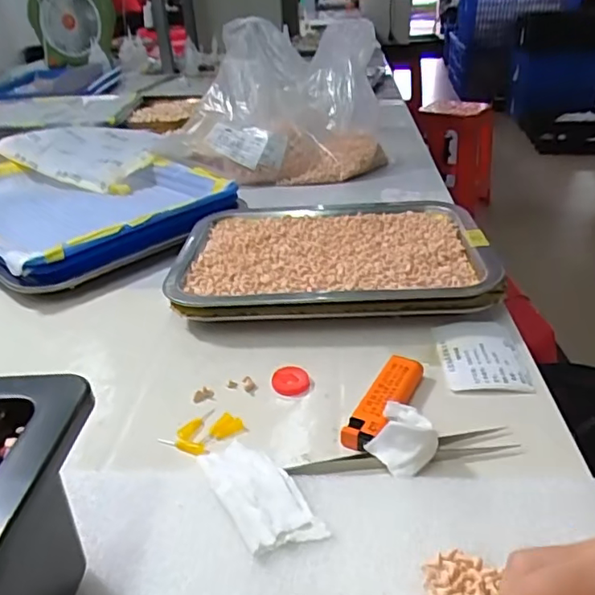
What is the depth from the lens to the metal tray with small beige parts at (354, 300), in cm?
49.4
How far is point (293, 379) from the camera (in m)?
0.368
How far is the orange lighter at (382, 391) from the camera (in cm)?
34.3
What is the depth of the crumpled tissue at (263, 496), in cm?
28.7
